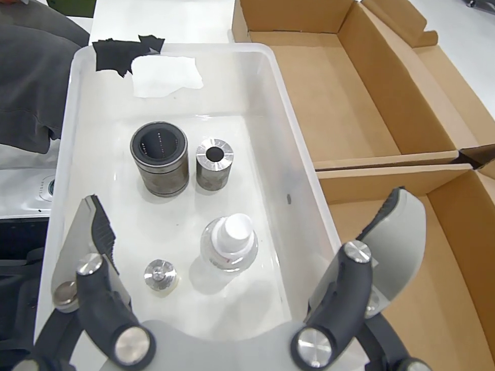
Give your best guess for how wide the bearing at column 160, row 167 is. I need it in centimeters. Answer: 4.7 centimeters
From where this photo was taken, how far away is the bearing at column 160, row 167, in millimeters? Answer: 215 millimeters
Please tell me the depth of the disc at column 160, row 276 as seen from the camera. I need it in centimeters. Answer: 19.6 centimeters
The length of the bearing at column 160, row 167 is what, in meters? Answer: 0.079 meters
